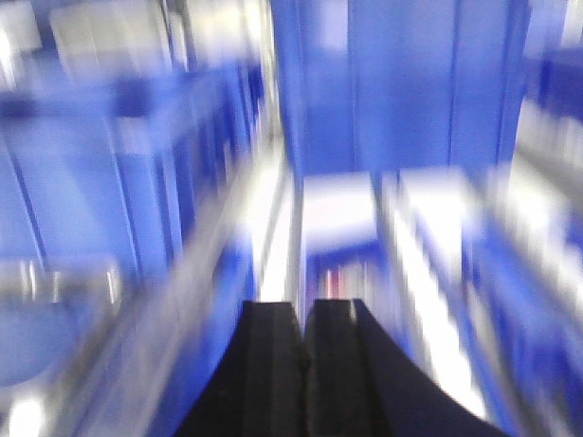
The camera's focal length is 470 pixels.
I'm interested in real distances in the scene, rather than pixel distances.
Prompt: Point (102, 149) from point (287, 331), distance?
Response: 39 cm

Prompt: Which one is more distant from the lens: point (455, 149) or point (134, 313)?
Response: point (455, 149)

Prompt: Give the depth of point (287, 331) relative to the camera.
Response: 10 cm

